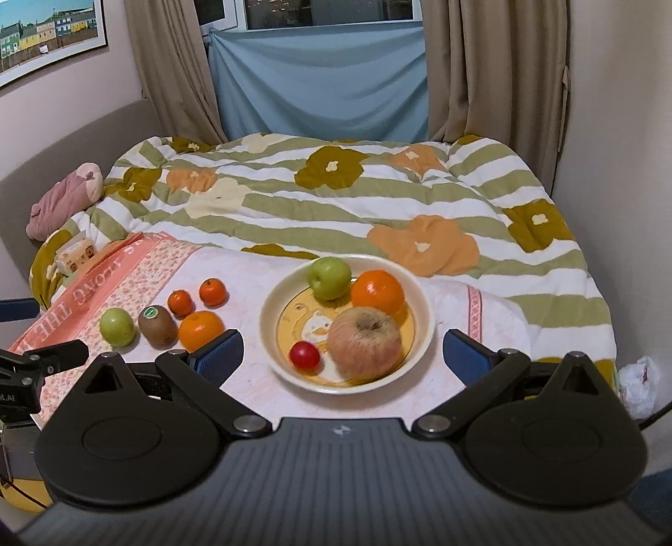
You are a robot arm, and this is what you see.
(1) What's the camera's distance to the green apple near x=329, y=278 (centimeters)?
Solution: Around 37 centimeters.
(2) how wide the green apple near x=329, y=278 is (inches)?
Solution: Around 2 inches.
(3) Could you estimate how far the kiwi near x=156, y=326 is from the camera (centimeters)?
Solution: Around 35 centimeters.
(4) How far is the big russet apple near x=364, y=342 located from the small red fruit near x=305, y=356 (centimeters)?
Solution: Around 7 centimeters.
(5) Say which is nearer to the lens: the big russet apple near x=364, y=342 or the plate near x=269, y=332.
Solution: The big russet apple.
